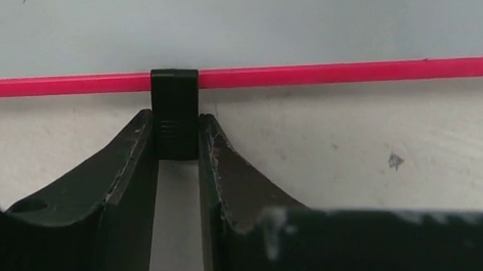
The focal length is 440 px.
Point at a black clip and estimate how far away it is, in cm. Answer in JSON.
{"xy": [174, 82], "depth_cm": 13.1}
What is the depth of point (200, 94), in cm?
15.7
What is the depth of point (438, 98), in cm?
15.2
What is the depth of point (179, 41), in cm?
15.9
